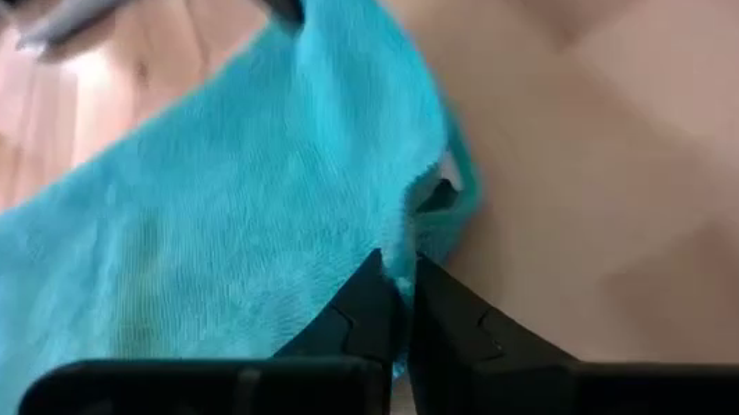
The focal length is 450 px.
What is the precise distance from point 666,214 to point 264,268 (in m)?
0.121

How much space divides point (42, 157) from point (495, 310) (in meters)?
0.293

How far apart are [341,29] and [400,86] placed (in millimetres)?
37

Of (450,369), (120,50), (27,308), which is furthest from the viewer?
(120,50)

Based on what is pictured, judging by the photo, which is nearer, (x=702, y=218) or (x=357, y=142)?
(x=702, y=218)

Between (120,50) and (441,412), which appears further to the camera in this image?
(120,50)

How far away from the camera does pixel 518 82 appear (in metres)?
0.150

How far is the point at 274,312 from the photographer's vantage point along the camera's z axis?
14.7cm

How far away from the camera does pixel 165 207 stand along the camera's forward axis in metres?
0.190

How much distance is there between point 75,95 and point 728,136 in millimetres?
335

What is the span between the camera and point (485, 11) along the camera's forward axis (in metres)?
0.170

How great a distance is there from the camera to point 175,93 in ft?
0.771

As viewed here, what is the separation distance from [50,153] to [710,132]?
316 millimetres

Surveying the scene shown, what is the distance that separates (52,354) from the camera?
7.04 inches

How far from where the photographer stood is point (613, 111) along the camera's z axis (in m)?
0.131

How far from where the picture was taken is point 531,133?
0.139m

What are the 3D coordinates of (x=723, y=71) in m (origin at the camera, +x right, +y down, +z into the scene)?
(0.098, -0.038, 0.123)

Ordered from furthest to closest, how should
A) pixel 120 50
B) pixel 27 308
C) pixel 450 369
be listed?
pixel 120 50, pixel 27 308, pixel 450 369

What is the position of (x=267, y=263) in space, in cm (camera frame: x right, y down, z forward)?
(-3.6, 1.9, 15.7)

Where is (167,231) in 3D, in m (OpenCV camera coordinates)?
(-0.083, 0.010, 0.184)

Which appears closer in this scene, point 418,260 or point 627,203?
point 418,260

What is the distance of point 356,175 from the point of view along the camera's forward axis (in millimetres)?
157

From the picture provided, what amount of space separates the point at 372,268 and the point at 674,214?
79 mm
